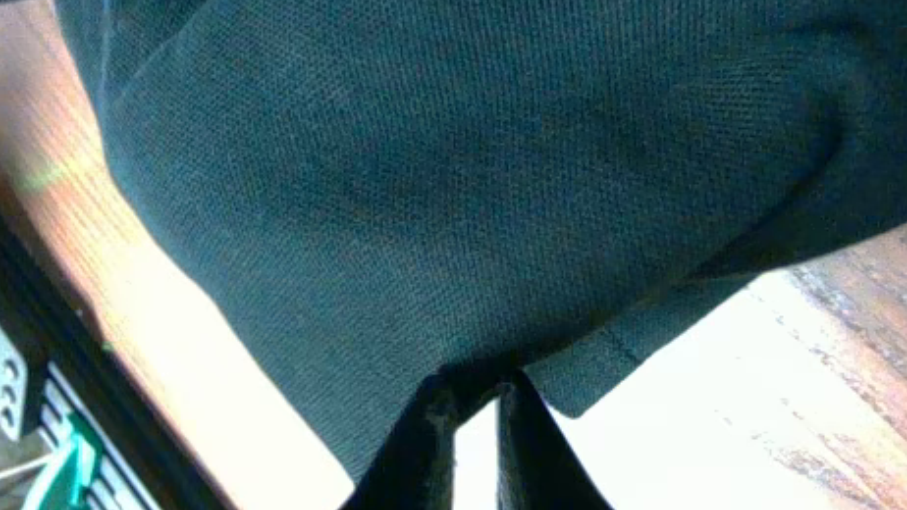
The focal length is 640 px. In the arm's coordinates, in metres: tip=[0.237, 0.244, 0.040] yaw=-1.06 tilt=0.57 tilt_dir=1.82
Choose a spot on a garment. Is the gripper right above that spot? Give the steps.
Garment: pixel (578, 73)
Going straight down, the gripper lands at: (495, 399)
Gap right in the image ≈ 0.002 m
Gap up in the image ≈ 0.049 m
Image right, in the arm's axes = (cos(yaw), sin(yaw)) = (cos(-1.06), sin(-1.06)) = (0.489, -0.872)
Image up, in the arm's axes = (-sin(yaw), cos(yaw)) = (0.872, 0.489)
Move = gap right × image right + gap up × image up = 0.002 × (0.489, -0.872) + 0.049 × (0.872, 0.489) = (0.044, 0.022) m
Goal = tip + move = (0.237, 0.244) + (0.044, 0.022) = (0.281, 0.266) m
Length of the move = √(0.044² + 0.022²) = 0.049 m
Lined up (within 0.02 m)? 0.049 ≥ 0.02, so no
